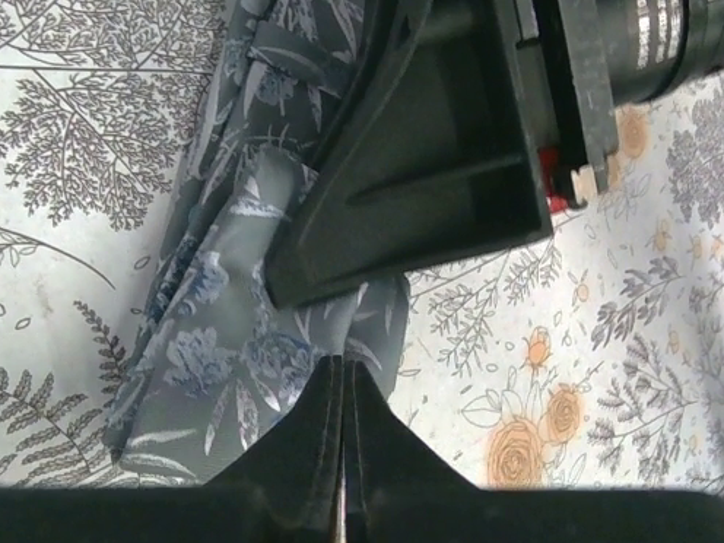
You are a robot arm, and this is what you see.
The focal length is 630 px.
Give the depth of the spot at (488, 64) relative to the camera. Answer in cm. roughly 16.5 cm
How far is the spot at (187, 133) from where the picture was taken? Answer in cm. roughly 20.2 cm
please estimate depth for the spot at (264, 116)
Answer in cm. roughly 20.4 cm
I want the one farther from the camera, the spot at (275, 469) or the spot at (137, 212). the spot at (137, 212)
If you stretched a string from the spot at (641, 248) straight to the spot at (275, 469), how long would it be? Answer in cm. roughly 33.8 cm
How far is the spot at (137, 212) located from the spot at (488, 64)? Answer in cm. roughly 11.0 cm
Is the spot at (209, 18) set back farther from the camera than the spot at (641, 248)? no
